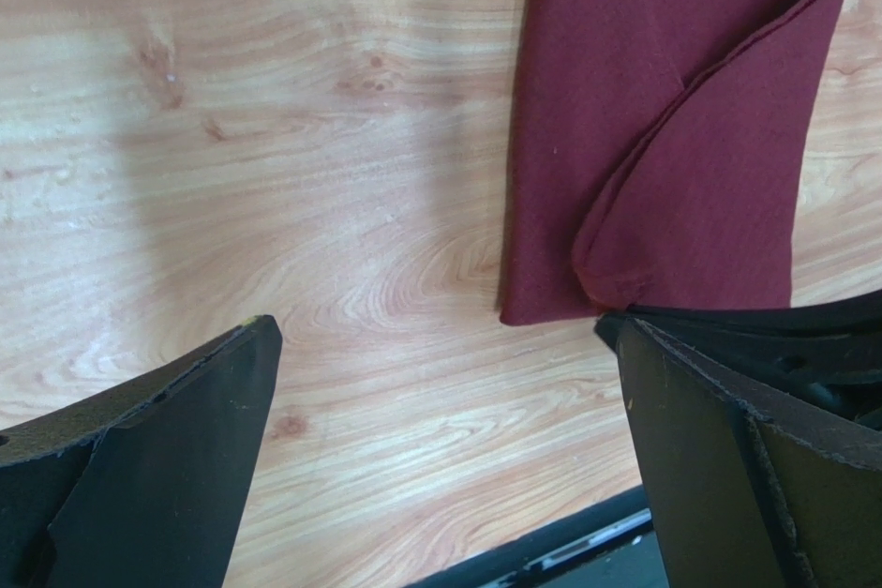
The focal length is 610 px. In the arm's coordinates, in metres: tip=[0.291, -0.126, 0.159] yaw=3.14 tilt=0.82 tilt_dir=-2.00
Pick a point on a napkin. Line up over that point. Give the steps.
Napkin: at (660, 125)
Going straight down, the gripper lands at: (320, 251)
Offset right in the image: about 0.196 m
Offset up in the image: about 0.064 m
Image right, in the arm's axes = (cos(yaw), sin(yaw)) = (cos(3.14), sin(3.14)) = (-1.000, 0.002)
Image up, in the arm's axes = (-sin(yaw), cos(yaw)) = (-0.002, -1.000)
Move = offset right * image right + offset up * image up = 0.196 * (-1.000, 0.002) + 0.064 * (-0.002, -1.000) = (-0.196, -0.064) m
New position = tip + move = (0.291, -0.126) + (-0.196, -0.064) = (0.095, -0.190) m
Length of the move = sqrt((-0.196)^2 + (-0.064)^2) = 0.206 m
Lined up to begin with (within 0.02 m)? 0.206 >= 0.02, so no
